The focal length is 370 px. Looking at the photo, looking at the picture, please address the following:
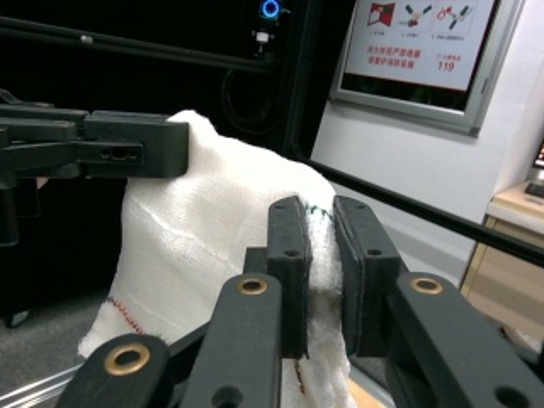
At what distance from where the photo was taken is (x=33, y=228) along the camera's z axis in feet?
4.067

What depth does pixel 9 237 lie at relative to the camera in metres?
0.141

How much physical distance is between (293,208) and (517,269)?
136.4 centimetres

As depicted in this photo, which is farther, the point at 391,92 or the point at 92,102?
the point at 391,92

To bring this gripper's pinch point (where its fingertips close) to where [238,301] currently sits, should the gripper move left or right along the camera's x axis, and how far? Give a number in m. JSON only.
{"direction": "left", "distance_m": 0.018}

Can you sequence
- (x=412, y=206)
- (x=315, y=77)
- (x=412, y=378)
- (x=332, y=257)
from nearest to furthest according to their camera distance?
(x=412, y=378), (x=332, y=257), (x=412, y=206), (x=315, y=77)

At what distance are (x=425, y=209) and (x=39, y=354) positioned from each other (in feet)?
4.431

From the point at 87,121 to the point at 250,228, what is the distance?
0.079 meters

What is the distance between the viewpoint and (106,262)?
1.501 meters

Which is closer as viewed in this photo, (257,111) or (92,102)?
(92,102)

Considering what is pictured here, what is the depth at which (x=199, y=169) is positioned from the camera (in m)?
0.160

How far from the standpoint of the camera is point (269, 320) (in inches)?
2.36

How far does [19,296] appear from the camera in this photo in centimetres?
131.8

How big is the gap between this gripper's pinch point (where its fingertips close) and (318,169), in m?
1.215

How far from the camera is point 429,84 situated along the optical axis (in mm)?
1265

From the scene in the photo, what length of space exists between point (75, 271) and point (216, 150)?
148.8 cm

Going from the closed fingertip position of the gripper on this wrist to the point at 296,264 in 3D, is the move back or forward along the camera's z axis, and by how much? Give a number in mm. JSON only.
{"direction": "back", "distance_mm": 35}

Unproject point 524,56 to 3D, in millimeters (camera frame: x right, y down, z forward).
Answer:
(750, -437, 1065)

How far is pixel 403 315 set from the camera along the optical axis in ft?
0.218

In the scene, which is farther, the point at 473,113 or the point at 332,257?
the point at 473,113

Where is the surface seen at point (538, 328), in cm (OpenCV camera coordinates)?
(86.6, 40.6, 116.4)

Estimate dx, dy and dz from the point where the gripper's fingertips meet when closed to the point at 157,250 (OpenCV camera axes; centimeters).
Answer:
(-6.2, 1.2, 4.9)

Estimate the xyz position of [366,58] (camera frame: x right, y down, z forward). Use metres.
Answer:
(0.367, -0.563, 1.416)

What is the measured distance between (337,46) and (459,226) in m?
0.871

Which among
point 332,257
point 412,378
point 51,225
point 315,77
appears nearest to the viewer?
point 412,378

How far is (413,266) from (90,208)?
4.026ft

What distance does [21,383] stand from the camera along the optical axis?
1.167 meters
